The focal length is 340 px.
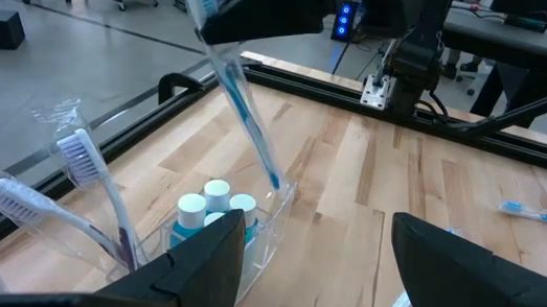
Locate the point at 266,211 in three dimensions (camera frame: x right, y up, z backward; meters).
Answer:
(-0.009, -0.071, -0.410)

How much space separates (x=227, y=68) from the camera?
23.5 cm

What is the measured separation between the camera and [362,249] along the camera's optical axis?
1.265 feet

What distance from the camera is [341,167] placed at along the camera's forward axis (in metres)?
0.516

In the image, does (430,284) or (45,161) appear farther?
(45,161)

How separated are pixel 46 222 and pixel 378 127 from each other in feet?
1.848

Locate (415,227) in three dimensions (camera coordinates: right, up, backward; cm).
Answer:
(3.9, -2.0, -9.0)

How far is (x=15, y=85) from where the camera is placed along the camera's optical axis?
229.2cm

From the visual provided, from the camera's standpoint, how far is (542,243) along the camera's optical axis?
435 mm

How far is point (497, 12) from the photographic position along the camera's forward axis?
107.5cm

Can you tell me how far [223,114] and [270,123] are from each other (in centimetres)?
8.4

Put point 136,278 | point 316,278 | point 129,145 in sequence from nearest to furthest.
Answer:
point 136,278 < point 316,278 < point 129,145

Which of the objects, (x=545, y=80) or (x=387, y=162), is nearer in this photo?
(x=387, y=162)

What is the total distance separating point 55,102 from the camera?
85.96 inches

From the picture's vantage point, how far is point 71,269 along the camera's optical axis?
1.038 ft

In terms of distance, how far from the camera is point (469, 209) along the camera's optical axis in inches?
18.73

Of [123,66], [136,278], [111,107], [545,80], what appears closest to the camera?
[136,278]

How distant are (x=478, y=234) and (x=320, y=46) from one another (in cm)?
366.4

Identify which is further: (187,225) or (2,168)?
(2,168)

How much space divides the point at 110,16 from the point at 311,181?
3.982 metres

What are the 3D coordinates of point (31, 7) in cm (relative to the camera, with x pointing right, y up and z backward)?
(-241.7, 145.9, -352.6)

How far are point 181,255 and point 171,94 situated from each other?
593mm

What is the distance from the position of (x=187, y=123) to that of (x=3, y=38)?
2.948 meters
